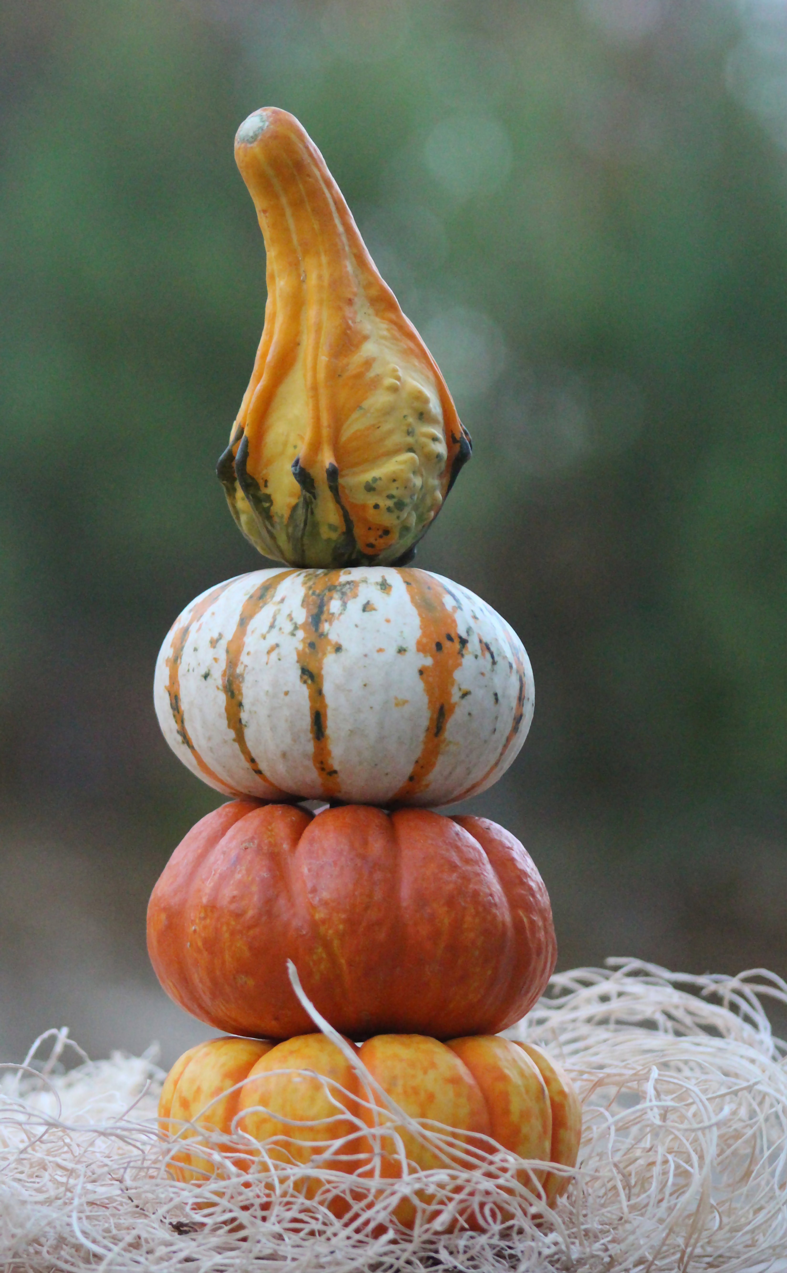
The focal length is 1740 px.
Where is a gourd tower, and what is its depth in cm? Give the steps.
Location: (347, 750)
Endpoints: (285, 116), (408, 1224)
Size in the image = √((408 - 285)² + (1224 - 116)²) = 1115 px
Real size ≈ 24.4 cm
Depth = focal length · real size / size in the image = 1740 · 24.4 / 1115 = 38.1 cm
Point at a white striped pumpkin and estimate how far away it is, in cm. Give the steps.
Location: (344, 686)
Endpoints: (156, 679), (532, 696)
Size in the image = √((532 - 156)² + (696 - 679)²) = 376 px
Real size ≈ 8.3 cm
Depth = focal length · real size / size in the image = 1740 · 8.3 / 376 = 38.4 cm
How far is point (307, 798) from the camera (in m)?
0.398
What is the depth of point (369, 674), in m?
0.373
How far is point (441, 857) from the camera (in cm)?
37.5
